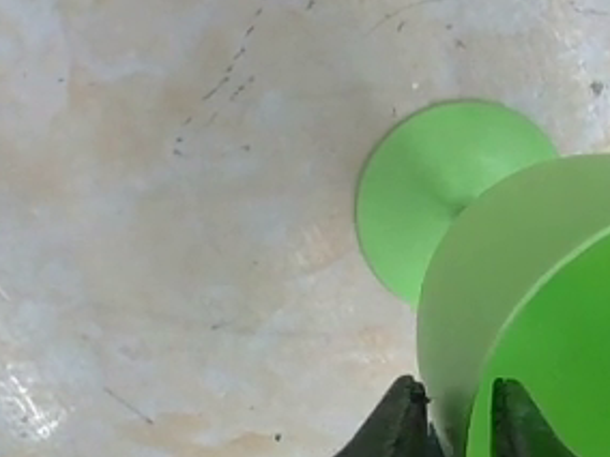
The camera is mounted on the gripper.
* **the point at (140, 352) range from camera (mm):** 290
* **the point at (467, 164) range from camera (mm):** 278
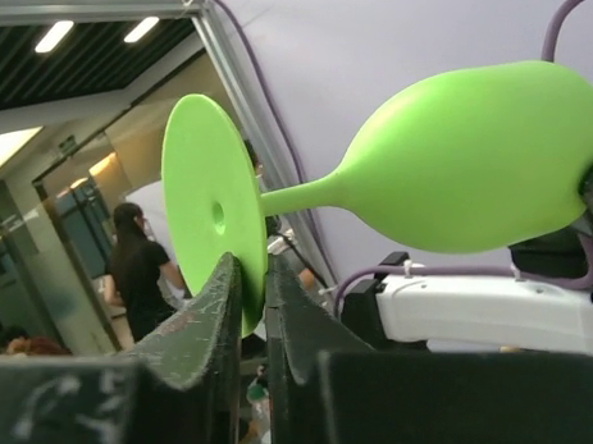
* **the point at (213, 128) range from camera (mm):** 133
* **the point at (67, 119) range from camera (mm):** 4215
